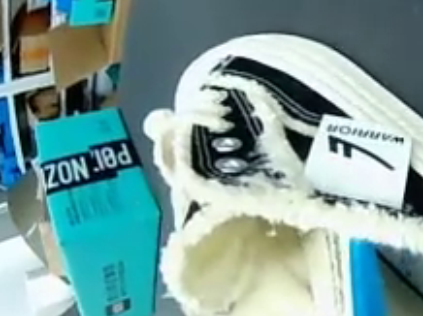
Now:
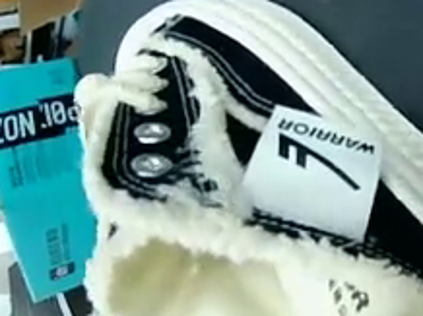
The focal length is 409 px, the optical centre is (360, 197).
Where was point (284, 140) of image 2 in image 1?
[332, 139]
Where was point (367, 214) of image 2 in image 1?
[402, 188]
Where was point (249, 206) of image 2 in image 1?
[311, 187]
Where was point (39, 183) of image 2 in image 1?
[96, 221]
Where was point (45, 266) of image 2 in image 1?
[102, 302]
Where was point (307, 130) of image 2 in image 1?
[350, 131]
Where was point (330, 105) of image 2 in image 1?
[367, 115]
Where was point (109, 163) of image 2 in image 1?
[197, 164]
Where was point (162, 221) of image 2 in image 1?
[246, 199]
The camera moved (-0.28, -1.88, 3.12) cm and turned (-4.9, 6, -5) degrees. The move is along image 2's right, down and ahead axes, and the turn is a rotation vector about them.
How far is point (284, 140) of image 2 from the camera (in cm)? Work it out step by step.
Same point in image 1: (332, 139)
Lens distortion: small
With the camera's turn undone = (332, 139) rotated by (4.9, -6, 5) degrees = (295, 98)
Parallax in y = 98 - 140 = -42 px
Pixels from centre = 98 - 197 = -99 px
Depth = (focal length · move down - pixels from centre · move ahead) / parallax = (409 · (-1.88) - (-99) · 3.12) / (-42) = (-768.92 - (-308.88)) / (-42) = -460.04 / (-42) = 11.0 cm
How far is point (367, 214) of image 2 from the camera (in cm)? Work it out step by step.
Same point in image 1: (402, 188)
Lens distortion: small
With the camera's turn undone = (402, 188) rotated by (4.9, -6, 5) degrees = (361, 155)
Parallax in y = 155 - 214 = -59 px
Pixels from centre = 155 - 197 = -42 px
Depth = (focal length · move down - pixels from centre · move ahead) / parallax = (409 · (-1.88) - (-42) · 3.12) / (-59) = (-768.92 - (-131.04)) / (-59) = -637.88 / (-59) = 10.8 cm
